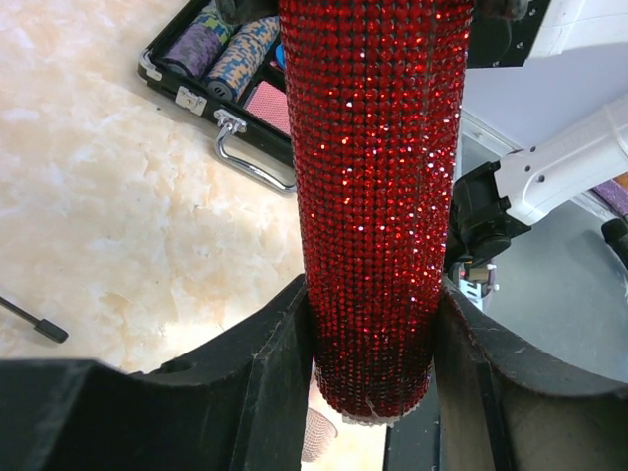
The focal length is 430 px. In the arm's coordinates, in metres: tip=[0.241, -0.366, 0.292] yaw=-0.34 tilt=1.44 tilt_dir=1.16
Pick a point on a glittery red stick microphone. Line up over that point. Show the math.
Glittery red stick microphone: pixel (374, 45)
Spot straight below the gripper: (206, 408)
Error right in the picture ≈ -0.045 m, after correcting for the viewing angle (in raw pixels, the point is right of the landing spot)
Error up in the picture ≈ 0.004 m
Picture right, in the arm's axes = (cos(yaw), sin(yaw)) = (cos(-0.34), sin(-0.34)) = (0.943, -0.333)
Picture up, in the arm's axes = (-sin(yaw), cos(yaw)) = (0.333, 0.943)
Move = error right * picture right + error up * picture up = -0.045 * (0.943, -0.333) + 0.004 * (0.333, 0.943) = (-0.041, 0.019) m
Target = tip + move = (0.241, -0.366) + (-0.041, 0.019) = (0.200, -0.347) m
Distance to move = sqrt((-0.041)^2 + 0.019^2) = 0.045 m
Already lined up (within 0.02 m)? 0.045 >= 0.02, so no
